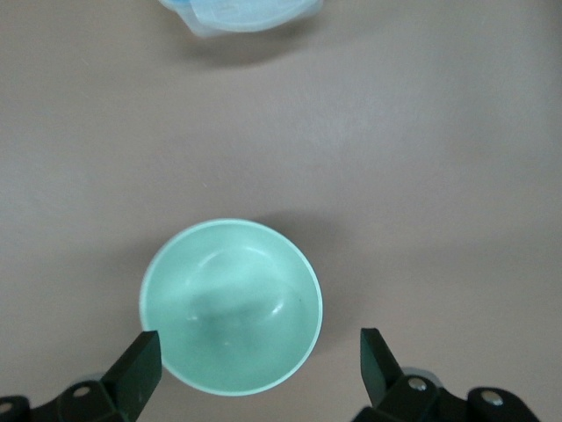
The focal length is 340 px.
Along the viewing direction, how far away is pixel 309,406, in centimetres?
29.5 centimetres, roughly.
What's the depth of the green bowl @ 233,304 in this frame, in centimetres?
Roughly 28.4 centimetres.
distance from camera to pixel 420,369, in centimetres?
Pixel 420,369 sits about 28.7 centimetres away.
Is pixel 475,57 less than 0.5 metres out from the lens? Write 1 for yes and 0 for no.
1
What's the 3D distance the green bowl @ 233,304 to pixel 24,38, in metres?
I'd say 0.276 metres.
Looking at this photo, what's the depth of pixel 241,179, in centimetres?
29.4 centimetres or so.
